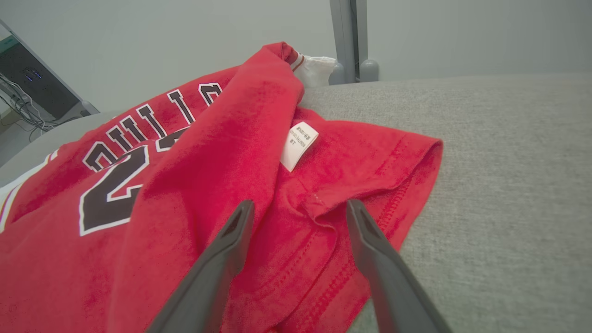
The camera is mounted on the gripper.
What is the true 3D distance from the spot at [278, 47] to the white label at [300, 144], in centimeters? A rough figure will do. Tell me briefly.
About 13 cm.
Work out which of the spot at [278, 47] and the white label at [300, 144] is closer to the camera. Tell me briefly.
The closer one is the white label at [300, 144].
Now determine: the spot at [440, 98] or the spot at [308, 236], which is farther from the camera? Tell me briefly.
the spot at [440, 98]
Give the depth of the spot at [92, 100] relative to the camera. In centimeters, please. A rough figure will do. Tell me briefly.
It's 81 cm away.
